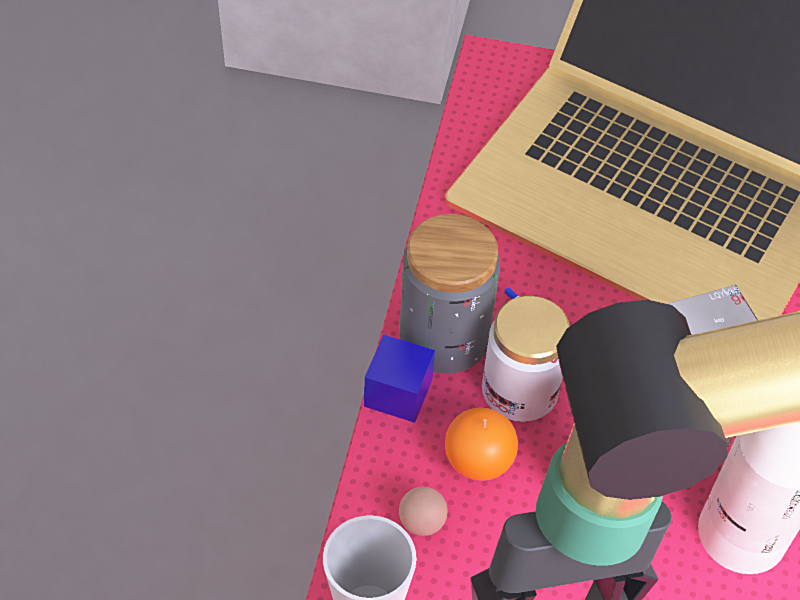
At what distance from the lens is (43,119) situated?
229.9 centimetres

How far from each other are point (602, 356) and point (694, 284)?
578 millimetres

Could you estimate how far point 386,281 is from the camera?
6.911ft

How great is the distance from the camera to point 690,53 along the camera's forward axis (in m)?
1.37

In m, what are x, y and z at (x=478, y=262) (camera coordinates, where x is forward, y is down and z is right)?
(1.109, -0.032, 0.067)

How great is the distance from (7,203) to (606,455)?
169.5cm

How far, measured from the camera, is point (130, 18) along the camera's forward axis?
8.075ft

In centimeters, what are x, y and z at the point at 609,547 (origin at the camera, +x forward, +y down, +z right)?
(77.2, 14.7, 12.4)

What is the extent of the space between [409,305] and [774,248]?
0.40 meters

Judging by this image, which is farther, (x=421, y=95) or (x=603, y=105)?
(x=421, y=95)

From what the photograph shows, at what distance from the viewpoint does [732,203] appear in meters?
1.32

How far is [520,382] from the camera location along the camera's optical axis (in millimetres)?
1122

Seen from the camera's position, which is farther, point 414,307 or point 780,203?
point 780,203

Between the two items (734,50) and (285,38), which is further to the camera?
(285,38)

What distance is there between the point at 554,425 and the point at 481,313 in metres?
0.13

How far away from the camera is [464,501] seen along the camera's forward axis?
112.9 centimetres

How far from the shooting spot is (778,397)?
0.69m
